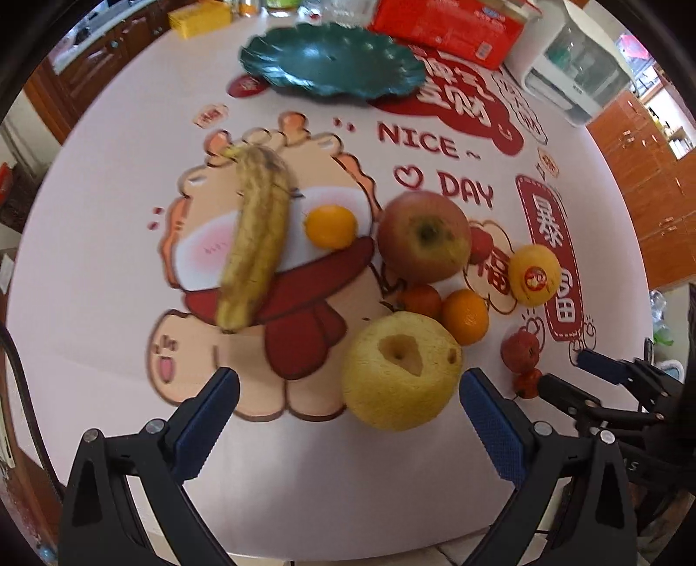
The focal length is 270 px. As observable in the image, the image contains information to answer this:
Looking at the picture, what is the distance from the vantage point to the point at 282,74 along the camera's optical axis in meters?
0.204

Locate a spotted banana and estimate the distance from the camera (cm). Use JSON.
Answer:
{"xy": [257, 235], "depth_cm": 15.3}

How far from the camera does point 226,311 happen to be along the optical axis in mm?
148

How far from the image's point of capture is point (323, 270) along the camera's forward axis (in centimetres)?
19.1

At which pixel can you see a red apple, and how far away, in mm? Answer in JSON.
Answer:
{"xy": [424, 235], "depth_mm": 154}

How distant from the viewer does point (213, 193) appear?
0.190 m

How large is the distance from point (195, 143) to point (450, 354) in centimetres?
27.7

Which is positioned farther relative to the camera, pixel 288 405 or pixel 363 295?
pixel 363 295

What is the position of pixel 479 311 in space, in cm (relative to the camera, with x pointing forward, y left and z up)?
(16.7, -9.1, -1.1)

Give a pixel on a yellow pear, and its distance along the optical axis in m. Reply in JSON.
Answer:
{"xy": [400, 370], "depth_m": 0.130}

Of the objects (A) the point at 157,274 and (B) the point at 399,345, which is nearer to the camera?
(B) the point at 399,345

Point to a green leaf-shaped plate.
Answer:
(330, 60)

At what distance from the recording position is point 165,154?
0.191 metres

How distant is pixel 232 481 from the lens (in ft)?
0.479

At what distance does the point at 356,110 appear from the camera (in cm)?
23.8

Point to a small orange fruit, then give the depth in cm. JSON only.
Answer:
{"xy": [330, 227], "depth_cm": 17.3}

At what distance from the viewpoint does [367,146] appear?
226 mm

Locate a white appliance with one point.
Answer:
(570, 65)

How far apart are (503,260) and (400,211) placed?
0.138 m

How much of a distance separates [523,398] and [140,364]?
0.311 metres

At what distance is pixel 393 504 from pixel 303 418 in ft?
0.343

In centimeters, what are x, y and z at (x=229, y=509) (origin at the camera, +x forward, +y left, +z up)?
(13.9, 8.8, -16.2)

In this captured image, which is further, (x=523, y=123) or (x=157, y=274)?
(x=523, y=123)
